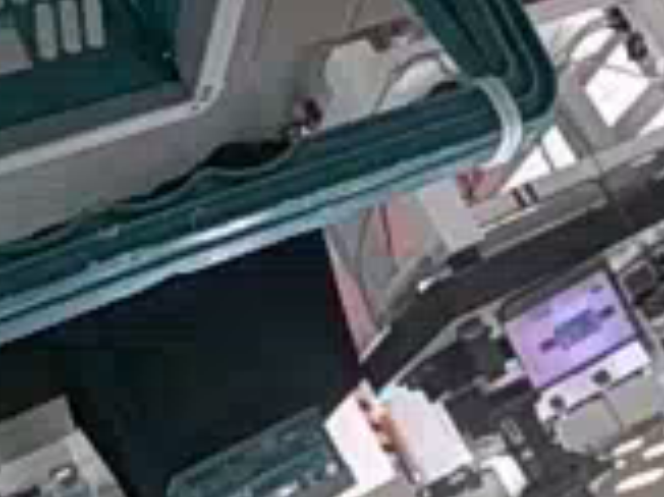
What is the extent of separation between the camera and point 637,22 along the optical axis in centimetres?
247.2

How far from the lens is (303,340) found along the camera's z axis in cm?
256.6

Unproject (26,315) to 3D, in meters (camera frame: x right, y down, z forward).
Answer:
(-0.048, 0.011, 0.141)

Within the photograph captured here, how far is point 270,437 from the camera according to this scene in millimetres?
2462

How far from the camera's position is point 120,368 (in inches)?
91.38

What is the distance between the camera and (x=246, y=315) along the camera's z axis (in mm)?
2479

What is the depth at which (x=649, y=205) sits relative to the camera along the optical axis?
2131 mm

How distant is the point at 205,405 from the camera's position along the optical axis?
7.943 ft

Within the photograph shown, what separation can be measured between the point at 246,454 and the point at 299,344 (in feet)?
1.17

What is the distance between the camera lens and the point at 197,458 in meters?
2.41

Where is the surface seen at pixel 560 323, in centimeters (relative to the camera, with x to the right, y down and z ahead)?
(54.9, 18.5, 211.3)

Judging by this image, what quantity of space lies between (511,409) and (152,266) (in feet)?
7.34

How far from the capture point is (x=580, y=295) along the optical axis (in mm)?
2115

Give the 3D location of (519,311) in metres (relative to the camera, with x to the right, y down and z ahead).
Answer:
(0.449, 0.155, 2.106)
